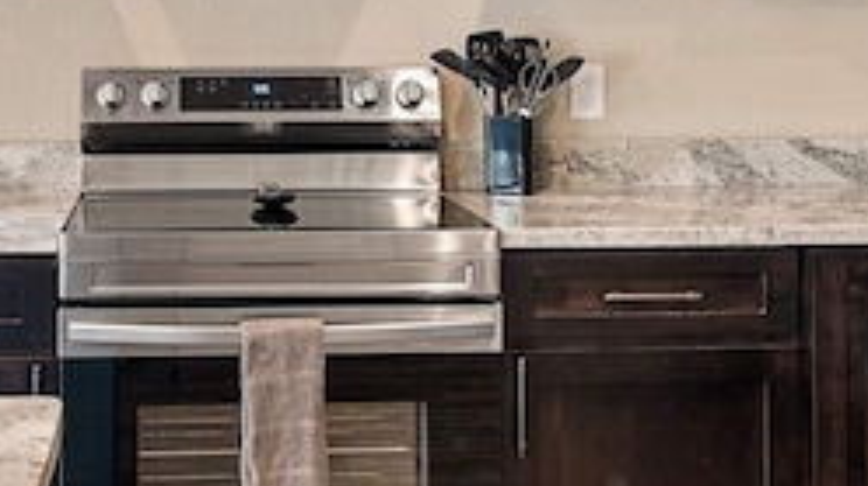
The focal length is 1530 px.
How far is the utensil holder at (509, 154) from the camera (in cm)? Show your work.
Opposite edges: (509, 113), (509, 195)
True size: about 16.7 cm
Size in the image = 195 - 113 = 82 px
Depth = focal length * true size / size in the image = 1530 * 16.7 / 82 = 311.6 cm
